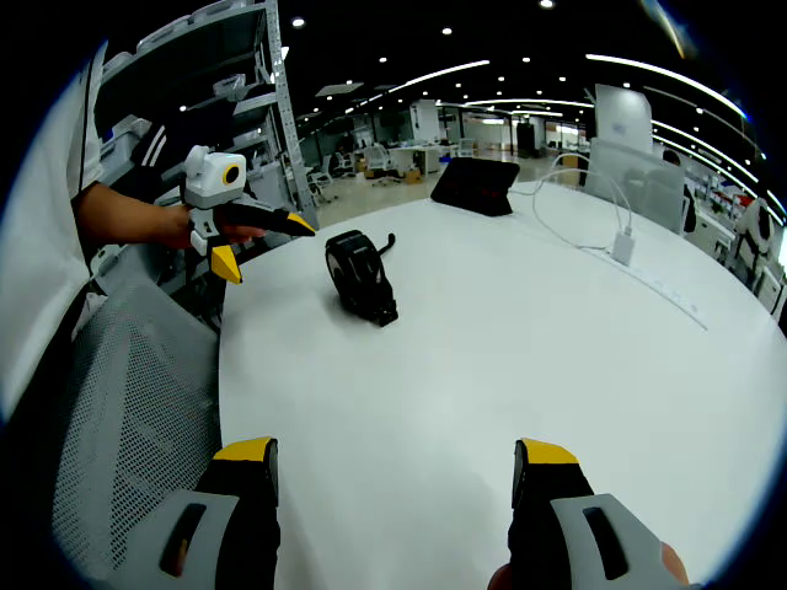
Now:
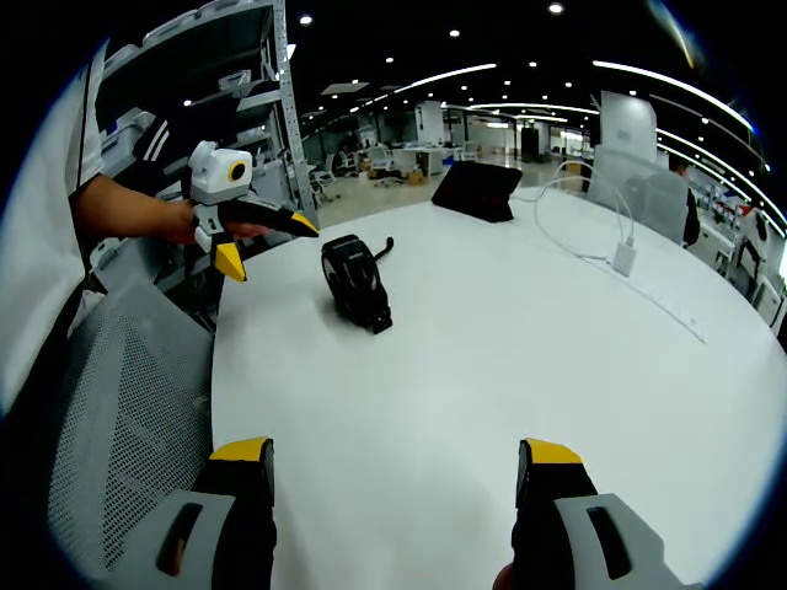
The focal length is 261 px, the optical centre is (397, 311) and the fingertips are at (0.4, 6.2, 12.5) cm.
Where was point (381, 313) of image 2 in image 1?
[387, 305]
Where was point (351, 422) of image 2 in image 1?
[359, 416]
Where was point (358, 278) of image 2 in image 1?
[363, 272]
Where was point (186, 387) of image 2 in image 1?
[192, 388]
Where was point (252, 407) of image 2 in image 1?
[258, 406]
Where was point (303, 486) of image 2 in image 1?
[310, 484]
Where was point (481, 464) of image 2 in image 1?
[484, 462]
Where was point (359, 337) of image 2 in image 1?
[365, 331]
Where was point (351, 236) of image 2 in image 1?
[354, 231]
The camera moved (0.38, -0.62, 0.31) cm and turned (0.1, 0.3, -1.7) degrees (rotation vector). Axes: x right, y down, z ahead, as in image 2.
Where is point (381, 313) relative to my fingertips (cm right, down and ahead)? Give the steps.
Match in image 1: (387, 305)
Lens distortion: small
Without the rotation = (387, 305) rotated by (-0.1, -0.3, 1.7) degrees = (386, 305)
Shift in y = 305 - 313 = -8 px, too small to triangulate
Depth ≈ 27.3 cm
Right of the camera = (x - centre x) · depth / focal length = (381 - 397) · 27.3 / 261 = -1.7 cm
Down from the camera = (y - centre y) · depth / focal length = (313 - 311) · 27.3 / 261 = 0.2 cm
Offset = (right, down, depth) - fingertips = (-1.7, 0.2, 27.3) - (0.4, 6.2, 12.5) = (-2.1, -6.0, 14.8) cm
Between the fingers? no
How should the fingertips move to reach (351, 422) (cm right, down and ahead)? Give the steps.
Match in image 1: (359, 416)
Lens distortion: small
Without the rotation = (359, 416) rotated by (-0.1, -0.3, 1.7) degrees = (354, 415)
Shift in y = 415 - 422 = -7 px, too small to triangulate
Depth ≈ 19.3 cm
Right of the camera ≈ -3.7 cm
Down from the camera ≈ 8.8 cm
Offset = (right, down, depth) - fingertips = (-3.7, 8.8, 19.3) - (0.4, 6.2, 12.5) = (-4.1, 2.6, 6.8) cm
Between the fingers? no
